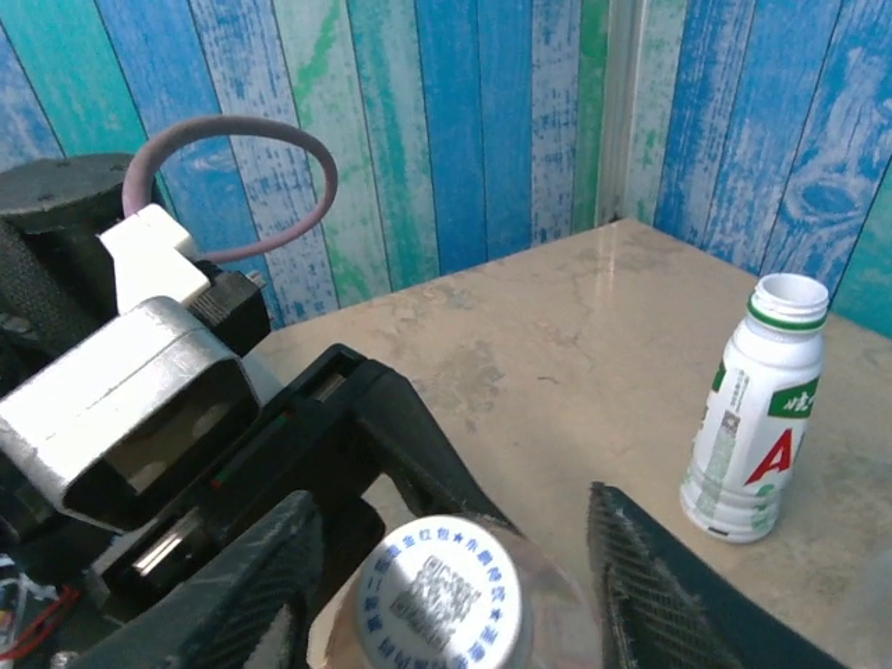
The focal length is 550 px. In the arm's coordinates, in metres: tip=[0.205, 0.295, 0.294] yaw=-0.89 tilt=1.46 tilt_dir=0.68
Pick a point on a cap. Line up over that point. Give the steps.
Cap: pixel (439, 601)
Going straight down, the gripper lands at: (455, 527)
Gap right in the image ≈ -0.003 m
Gap up in the image ≈ -0.012 m
Image right, in the arm's axes = (cos(yaw), sin(yaw)) = (cos(-0.89), sin(-0.89)) = (0.629, -0.777)
Image up, in the arm's axes = (-sin(yaw), cos(yaw)) = (0.777, 0.629)
Move = gap right × image right + gap up × image up = -0.003 × (0.629, -0.777) + (-0.012) × (0.777, 0.629) = (-0.011, -0.005) m
Target = tip + move = (0.205, 0.295) + (-0.011, -0.005) = (0.194, 0.290) m
Distance to move = √((-0.011)² + (-0.005)²) = 0.012 m
Lined up before the move (within 0.02 m)? 0.012 < 0.02, so yes
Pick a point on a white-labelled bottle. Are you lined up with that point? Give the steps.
White-labelled bottle: pixel (753, 434)
Going straight down, the gripper lands at: (455, 527)
Gap right in the image ≈ 0.174 m
Gap up in the image ≈ 0.182 m
Image right, in the arm's axes = (cos(yaw), sin(yaw)) = (cos(-0.89), sin(-0.89)) = (0.629, -0.777)
Image up, in the arm's axes = (-sin(yaw), cos(yaw)) = (0.777, 0.629)
Move = gap right × image right + gap up × image up = 0.174 × (0.629, -0.777) + 0.182 × (0.777, 0.629) = (0.251, -0.021) m
Target = tip + move = (0.205, 0.295) + (0.251, -0.021) = (0.456, 0.274) m
Distance to move = √(0.251² + (-0.021)²) = 0.252 m
Lined up (within 0.02 m)? 0.252 ≥ 0.02, so no
